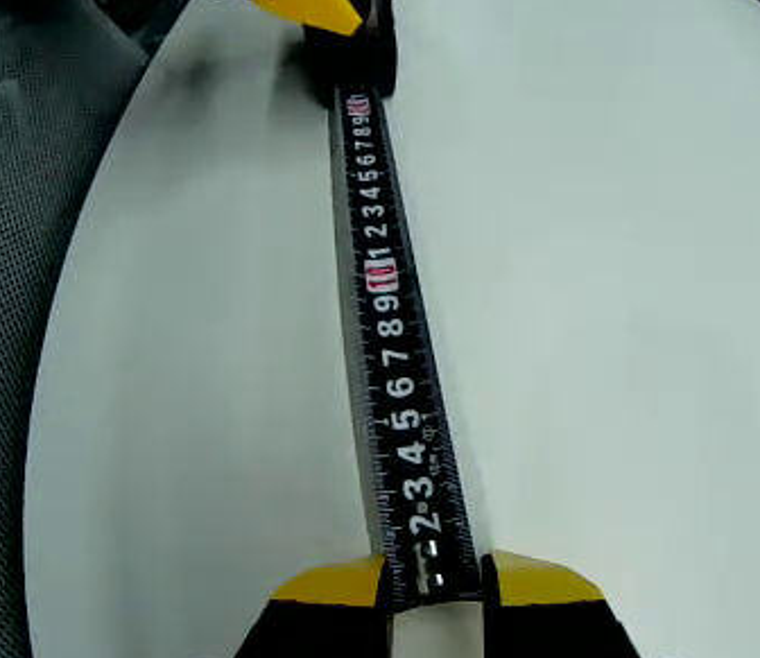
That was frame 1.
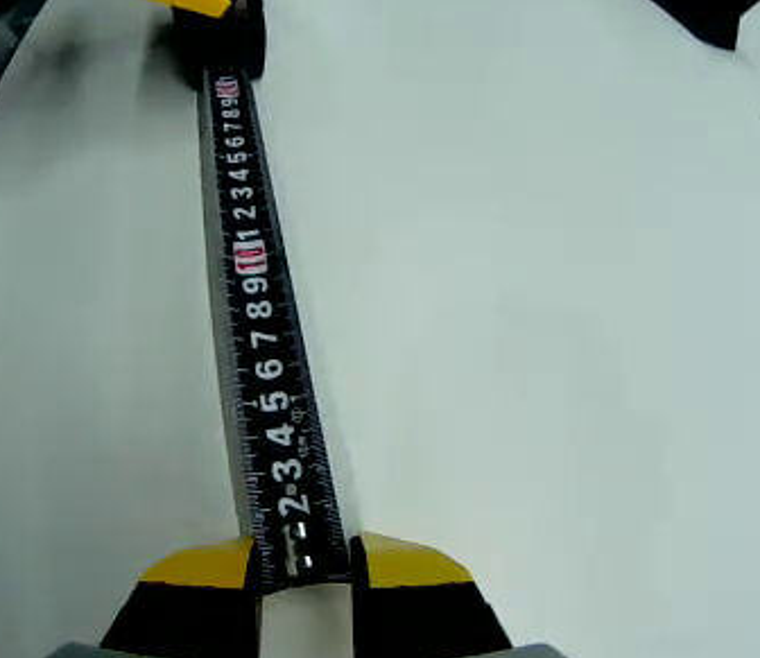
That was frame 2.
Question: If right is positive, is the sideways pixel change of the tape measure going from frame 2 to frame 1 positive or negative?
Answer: positive

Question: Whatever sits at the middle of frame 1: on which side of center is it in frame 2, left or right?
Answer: left

